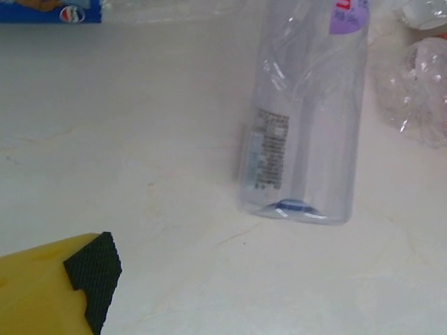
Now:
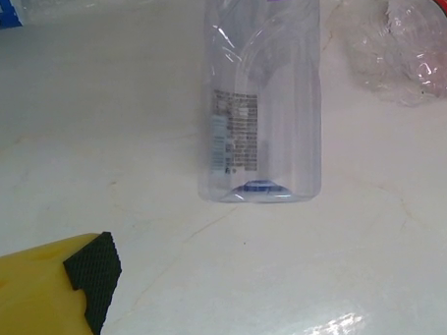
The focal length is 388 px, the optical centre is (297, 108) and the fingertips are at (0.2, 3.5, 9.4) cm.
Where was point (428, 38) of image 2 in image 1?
out of view
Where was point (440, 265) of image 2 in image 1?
[436, 302]
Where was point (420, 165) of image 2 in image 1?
[429, 204]
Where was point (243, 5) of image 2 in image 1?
[303, 34]
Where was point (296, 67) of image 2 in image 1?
[342, 98]
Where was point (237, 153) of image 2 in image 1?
[267, 170]
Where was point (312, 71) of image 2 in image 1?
[356, 104]
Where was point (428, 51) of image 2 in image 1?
out of view
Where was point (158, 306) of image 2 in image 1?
[176, 312]
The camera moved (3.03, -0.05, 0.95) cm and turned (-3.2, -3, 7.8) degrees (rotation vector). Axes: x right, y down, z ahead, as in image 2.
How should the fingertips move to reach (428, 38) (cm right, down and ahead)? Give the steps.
Same point in image 1: out of view, so can't triangulate
Depth by eye ≈ 20.2 cm
Right of the camera = (x − centre x) × depth ÷ focal length = (428 − 297) × 20.2 ÷ 388 = 6.8 cm
Down from the camera = (y − centre y) × depth ÷ focal length = (38 − 108) × 20.2 ÷ 388 = -3.6 cm
Offset = (right, down, depth) − fingertips = (6.8, -3.6, 20.2) − (0.2, 3.5, 9.4) = (6.6, -7.1, 10.8) cm
Between the fingers? no
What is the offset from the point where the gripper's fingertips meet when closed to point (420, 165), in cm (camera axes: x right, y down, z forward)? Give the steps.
Same point in image 1: (429, 204)
Lens distortion: small
With the camera's turn undone = (429, 204) rotated by (3.2, 3, -7.8) degrees = (461, 163)
Disparity in x = 461 − 420 = 41 px
Pixels from centre = 461 − 297 = 164 px
Depth = (focal length × move right − pixels from centre × move ahead) ÷ disparity = (388 × 3.03 − 164 × 0.95) ÷ 41 = (1175.64 − 155.8) ÷ 41 = 1019.84 ÷ 41 = 24.9 cm
Right of the camera = (x − centre x) × depth ÷ focal length = (420 − 297) × 24.9 ÷ 388 = 7.9 cm
Down from the camera = (y − centre y) × depth ÷ focal length = (165 − 108) × 24.9 ÷ 388 = 3.7 cm
Offset = (right, down, depth) − fingertips = (7.9, 3.7, 24.9) − (0.2, 3.5, 9.4) = (7.7, 0.2, 15.5) cm
Between the fingers? no
